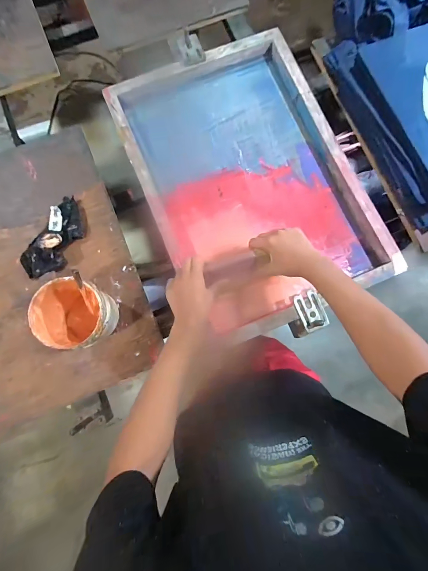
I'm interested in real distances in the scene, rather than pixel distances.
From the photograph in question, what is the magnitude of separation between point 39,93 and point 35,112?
4.74 inches

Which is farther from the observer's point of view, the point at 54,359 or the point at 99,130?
the point at 99,130

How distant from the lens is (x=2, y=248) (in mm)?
631

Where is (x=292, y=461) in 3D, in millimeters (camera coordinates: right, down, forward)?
(91, 204, 329)

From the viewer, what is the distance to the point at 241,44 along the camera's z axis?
682 millimetres

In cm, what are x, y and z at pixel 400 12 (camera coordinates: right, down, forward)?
(40.5, -59.0, 61.3)

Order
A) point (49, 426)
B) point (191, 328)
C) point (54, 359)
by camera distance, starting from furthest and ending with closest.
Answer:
point (49, 426)
point (54, 359)
point (191, 328)

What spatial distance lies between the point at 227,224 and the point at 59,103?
51.86 inches

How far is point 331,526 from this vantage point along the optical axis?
22.8cm

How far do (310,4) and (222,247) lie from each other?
185.1cm

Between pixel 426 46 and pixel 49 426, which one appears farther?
pixel 49 426

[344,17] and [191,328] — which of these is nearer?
[191,328]

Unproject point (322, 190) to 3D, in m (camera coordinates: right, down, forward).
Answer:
(0.254, -0.222, 0.661)

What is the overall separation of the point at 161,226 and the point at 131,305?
18.3 centimetres

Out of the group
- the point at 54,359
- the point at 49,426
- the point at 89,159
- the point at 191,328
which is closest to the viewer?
the point at 191,328

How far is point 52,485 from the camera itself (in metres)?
1.359

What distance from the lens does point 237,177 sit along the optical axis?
2.188 ft

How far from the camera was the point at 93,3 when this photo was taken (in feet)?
2.506

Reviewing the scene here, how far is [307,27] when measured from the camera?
5.516 feet

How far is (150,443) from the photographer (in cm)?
39.5

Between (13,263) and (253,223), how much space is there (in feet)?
1.790

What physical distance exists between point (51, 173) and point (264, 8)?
1845mm

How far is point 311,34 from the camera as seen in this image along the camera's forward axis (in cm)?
170.0
